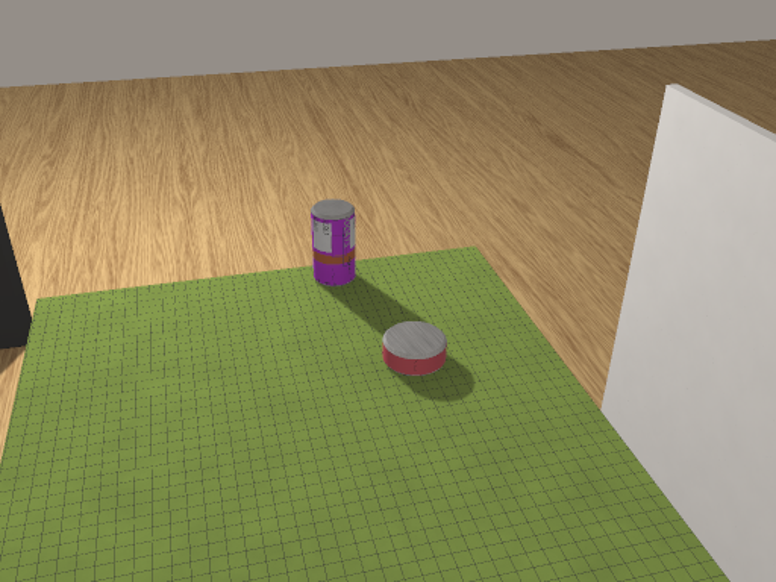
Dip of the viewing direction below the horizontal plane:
32°
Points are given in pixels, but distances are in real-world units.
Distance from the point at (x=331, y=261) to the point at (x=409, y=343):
9 inches
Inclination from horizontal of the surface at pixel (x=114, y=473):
0°
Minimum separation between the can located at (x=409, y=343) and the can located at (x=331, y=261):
7 inches
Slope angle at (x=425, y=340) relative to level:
0°
